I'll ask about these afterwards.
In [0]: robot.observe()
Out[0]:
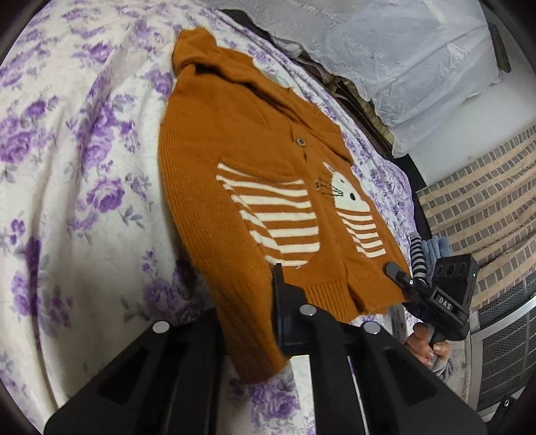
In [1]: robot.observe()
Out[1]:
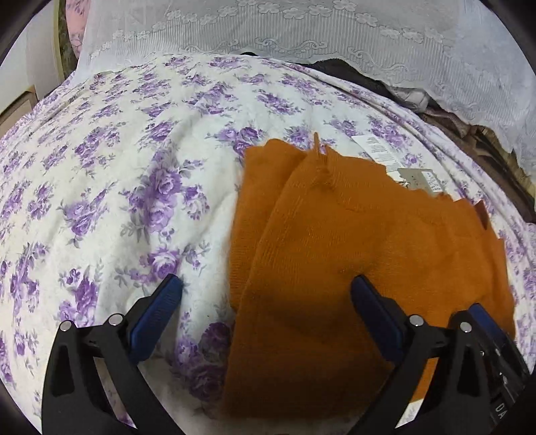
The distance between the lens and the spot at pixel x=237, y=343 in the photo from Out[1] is 8 cm.
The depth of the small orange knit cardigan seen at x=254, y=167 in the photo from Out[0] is 16 cm.
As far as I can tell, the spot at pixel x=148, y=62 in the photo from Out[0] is 13 cm from the camera.
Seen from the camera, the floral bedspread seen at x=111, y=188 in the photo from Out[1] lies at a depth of 12 cm.
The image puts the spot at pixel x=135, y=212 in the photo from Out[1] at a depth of 10 cm.
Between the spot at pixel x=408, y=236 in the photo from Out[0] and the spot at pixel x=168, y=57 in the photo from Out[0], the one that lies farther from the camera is the spot at pixel x=408, y=236 in the photo from Out[0].
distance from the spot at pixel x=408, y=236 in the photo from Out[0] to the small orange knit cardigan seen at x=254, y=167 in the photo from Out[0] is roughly 63 cm
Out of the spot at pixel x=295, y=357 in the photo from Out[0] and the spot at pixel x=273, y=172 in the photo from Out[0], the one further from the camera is the spot at pixel x=273, y=172 in the photo from Out[0].
